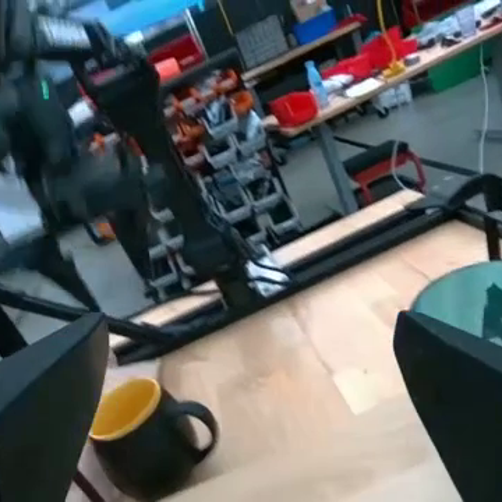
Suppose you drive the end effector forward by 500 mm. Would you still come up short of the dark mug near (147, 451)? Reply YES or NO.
NO

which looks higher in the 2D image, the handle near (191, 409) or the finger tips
the finger tips

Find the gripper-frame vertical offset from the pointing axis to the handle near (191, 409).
down by 254 mm

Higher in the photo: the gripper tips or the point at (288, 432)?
the gripper tips

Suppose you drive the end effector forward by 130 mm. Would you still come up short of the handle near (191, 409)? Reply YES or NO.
YES

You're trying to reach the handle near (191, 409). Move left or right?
left

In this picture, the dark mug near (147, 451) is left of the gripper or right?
left

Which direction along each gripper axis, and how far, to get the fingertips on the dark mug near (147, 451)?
left by 70 mm, down by 283 mm, forward by 252 mm

